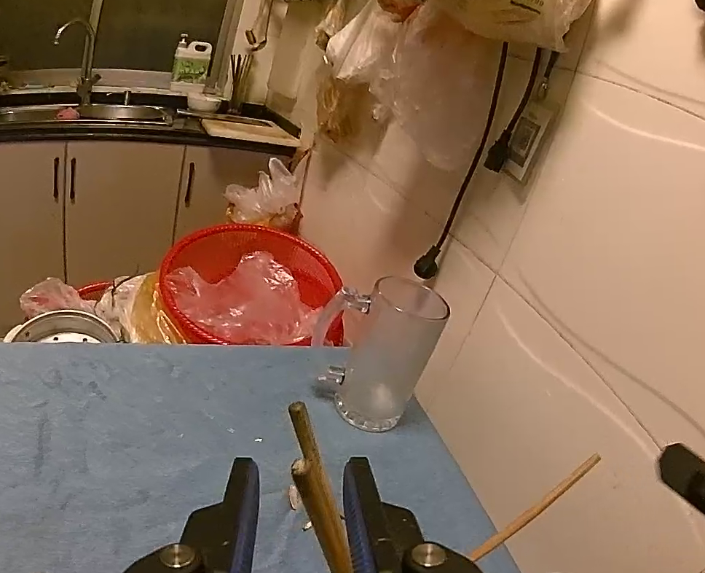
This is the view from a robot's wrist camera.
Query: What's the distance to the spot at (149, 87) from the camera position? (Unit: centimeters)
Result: 157.2
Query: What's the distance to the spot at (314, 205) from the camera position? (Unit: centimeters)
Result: 119.7
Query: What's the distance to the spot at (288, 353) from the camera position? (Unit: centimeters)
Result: 54.2
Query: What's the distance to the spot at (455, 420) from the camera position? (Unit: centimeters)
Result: 62.8
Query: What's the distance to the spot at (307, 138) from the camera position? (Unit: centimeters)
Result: 127.0
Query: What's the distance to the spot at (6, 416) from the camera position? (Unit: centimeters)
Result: 31.1
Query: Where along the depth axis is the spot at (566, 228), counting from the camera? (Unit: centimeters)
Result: 48.5
